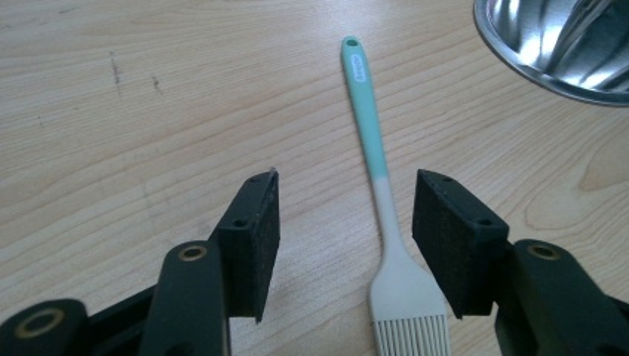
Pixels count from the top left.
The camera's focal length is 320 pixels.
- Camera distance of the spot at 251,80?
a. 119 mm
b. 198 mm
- b. 198 mm
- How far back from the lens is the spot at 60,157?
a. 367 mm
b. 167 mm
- b. 167 mm
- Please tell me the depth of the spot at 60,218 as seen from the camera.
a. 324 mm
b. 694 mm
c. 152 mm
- c. 152 mm
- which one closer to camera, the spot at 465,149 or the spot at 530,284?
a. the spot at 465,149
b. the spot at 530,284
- b. the spot at 530,284
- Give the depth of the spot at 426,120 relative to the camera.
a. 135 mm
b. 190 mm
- b. 190 mm
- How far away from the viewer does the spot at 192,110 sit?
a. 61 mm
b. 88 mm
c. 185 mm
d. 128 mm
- c. 185 mm
